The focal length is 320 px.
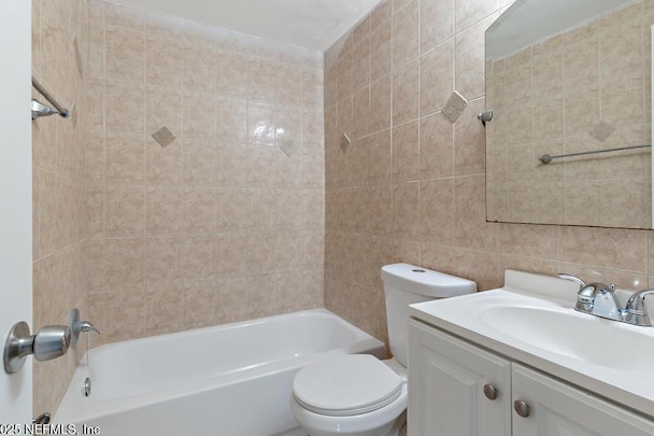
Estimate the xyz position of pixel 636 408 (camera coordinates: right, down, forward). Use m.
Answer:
(0.50, 0.31, 0.53)

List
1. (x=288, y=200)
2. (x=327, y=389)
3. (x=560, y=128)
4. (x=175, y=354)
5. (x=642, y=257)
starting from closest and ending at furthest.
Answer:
1. (x=642, y=257)
2. (x=560, y=128)
3. (x=327, y=389)
4. (x=175, y=354)
5. (x=288, y=200)

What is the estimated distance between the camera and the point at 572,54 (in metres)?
1.03

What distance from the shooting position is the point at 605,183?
955 mm

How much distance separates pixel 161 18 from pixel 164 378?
215 centimetres

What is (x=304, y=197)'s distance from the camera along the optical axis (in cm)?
237

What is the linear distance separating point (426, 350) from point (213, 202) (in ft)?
5.32

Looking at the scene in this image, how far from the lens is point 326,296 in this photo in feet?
8.00

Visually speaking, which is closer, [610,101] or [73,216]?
[610,101]

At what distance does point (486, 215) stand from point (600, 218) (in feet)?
1.18

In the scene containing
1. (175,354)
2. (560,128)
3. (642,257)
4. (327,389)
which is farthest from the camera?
(175,354)

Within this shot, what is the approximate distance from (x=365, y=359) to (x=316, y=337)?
88 cm

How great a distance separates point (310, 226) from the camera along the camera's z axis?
2.40m

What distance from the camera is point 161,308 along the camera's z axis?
6.43 ft

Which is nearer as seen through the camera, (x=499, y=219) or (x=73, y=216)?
(x=499, y=219)

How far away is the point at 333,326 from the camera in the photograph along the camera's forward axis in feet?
7.34

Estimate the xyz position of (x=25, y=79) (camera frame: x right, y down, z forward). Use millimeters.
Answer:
(-455, -209, 483)

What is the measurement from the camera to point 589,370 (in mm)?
591

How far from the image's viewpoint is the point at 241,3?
185cm

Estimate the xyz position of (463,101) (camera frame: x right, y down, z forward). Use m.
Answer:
(0.57, -0.48, 1.36)

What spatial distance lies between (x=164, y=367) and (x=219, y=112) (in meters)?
1.61

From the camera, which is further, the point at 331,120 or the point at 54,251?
the point at 331,120

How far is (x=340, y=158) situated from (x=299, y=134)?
365 millimetres
